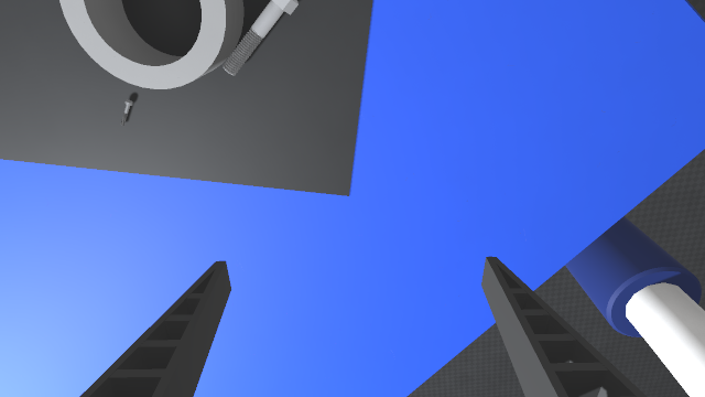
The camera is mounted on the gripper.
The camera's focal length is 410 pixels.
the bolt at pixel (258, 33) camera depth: 308 mm
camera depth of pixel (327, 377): 491 mm
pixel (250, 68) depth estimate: 334 mm
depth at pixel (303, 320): 452 mm
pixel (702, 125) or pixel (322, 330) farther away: pixel (322, 330)
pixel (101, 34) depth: 281 mm
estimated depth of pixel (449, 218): 394 mm
